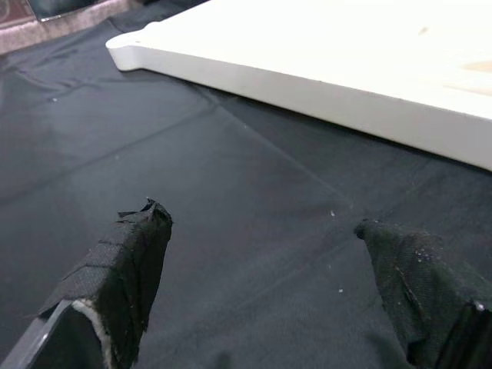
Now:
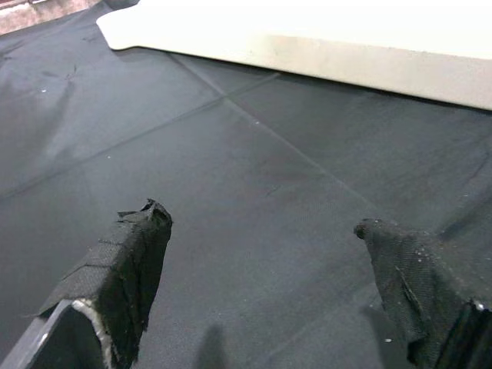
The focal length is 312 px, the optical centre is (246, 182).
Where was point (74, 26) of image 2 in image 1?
[81, 42]
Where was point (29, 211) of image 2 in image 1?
[44, 206]
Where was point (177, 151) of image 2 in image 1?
[176, 154]
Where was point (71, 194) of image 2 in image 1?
[81, 191]
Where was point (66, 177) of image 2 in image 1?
[76, 177]
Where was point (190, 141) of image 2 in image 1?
[187, 145]
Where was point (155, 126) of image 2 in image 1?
[156, 133]
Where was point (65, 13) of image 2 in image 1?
[71, 30]
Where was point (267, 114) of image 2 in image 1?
[256, 122]
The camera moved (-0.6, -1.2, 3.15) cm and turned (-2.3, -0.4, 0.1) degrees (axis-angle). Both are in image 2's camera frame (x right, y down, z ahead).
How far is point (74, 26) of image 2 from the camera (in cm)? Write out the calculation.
In image 1: (81, 42)
Lens distortion: small
Without the rotation = (81, 42) rotated by (2.3, 0.4, -0.1) degrees = (80, 28)
Parallax in x = 80 − 74 = 6 px, too small to triangulate
Depth ≈ 54.9 cm
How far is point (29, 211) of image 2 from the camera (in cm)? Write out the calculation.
In image 1: (44, 206)
Lens distortion: small
Without the rotation = (44, 206) rotated by (2.3, 0.4, -0.1) degrees = (48, 194)
Parallax in x = 48 − 29 = 19 px
Pixels from centre = 48 − 246 = -198 px
Depth = (focal length × move right − pixels from centre × move ahead) ÷ parallax = (312 × (-0.6) − (-198) × 3.15) ÷ 19 = (-187.2 − (-623.7)) ÷ 19 = 436.5 ÷ 19 = 23.0 cm
